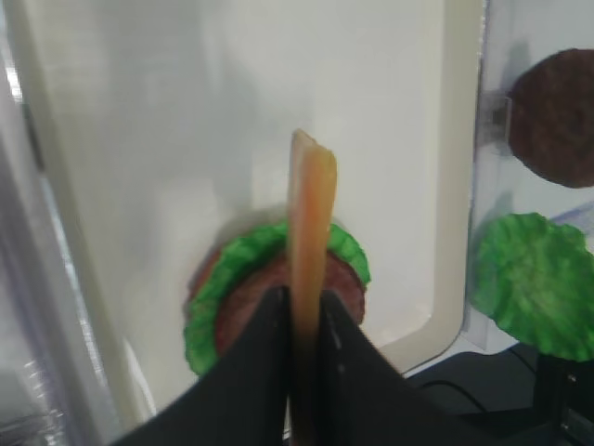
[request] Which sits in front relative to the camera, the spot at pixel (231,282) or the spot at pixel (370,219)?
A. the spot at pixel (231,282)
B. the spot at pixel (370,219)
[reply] A.
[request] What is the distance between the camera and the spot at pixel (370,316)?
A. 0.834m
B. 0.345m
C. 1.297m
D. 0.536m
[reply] B.
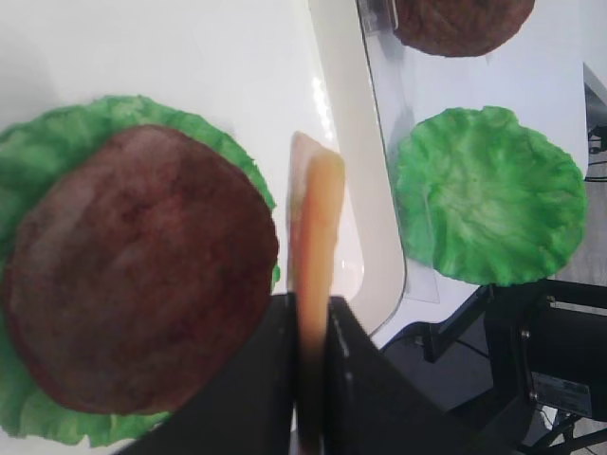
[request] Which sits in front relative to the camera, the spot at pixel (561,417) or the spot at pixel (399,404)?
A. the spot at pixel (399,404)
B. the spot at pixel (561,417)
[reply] A.
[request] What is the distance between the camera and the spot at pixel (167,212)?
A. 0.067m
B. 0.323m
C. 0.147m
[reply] C.
